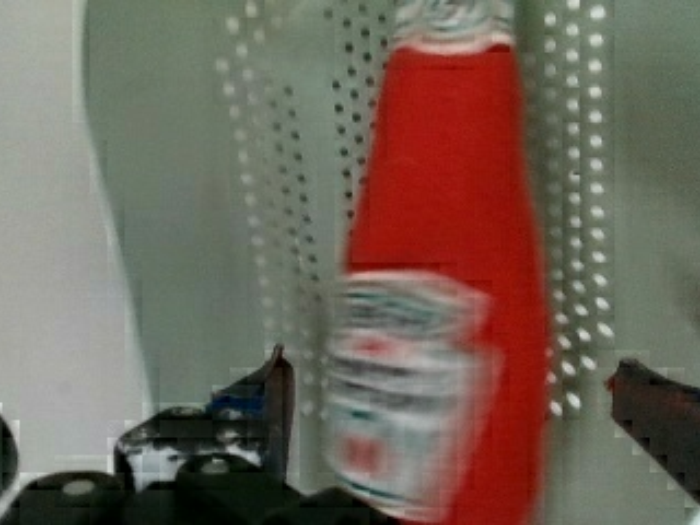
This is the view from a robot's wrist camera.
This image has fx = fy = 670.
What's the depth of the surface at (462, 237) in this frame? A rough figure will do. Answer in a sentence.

The range from the camera to the surface at (462, 237) is 20cm.

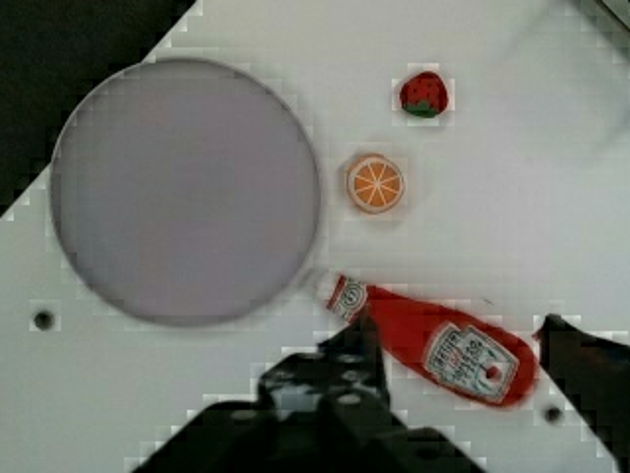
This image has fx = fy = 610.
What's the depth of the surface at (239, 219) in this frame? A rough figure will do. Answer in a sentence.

The range from the camera to the surface at (239, 219) is 57cm.

